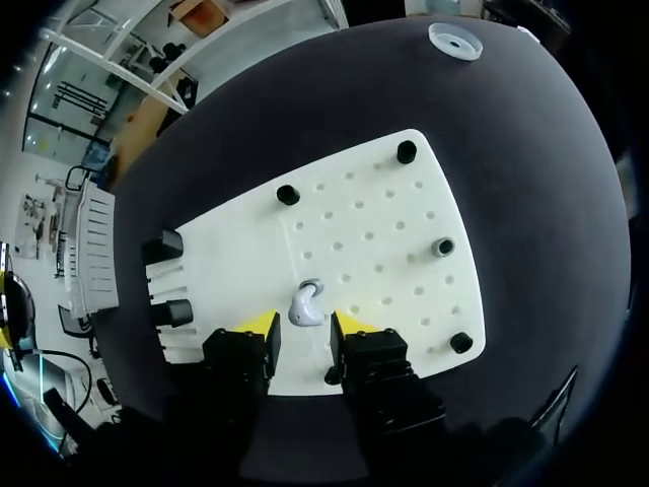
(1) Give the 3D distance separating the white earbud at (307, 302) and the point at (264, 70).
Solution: roughly 9.5 inches
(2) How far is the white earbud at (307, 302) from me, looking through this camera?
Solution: roughly 4.2 inches
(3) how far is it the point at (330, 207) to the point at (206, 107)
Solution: roughly 8.4 inches
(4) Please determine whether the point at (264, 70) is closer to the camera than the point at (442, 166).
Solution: no
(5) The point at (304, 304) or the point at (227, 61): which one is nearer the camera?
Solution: the point at (304, 304)
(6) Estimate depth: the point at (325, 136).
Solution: roughly 5.9 inches
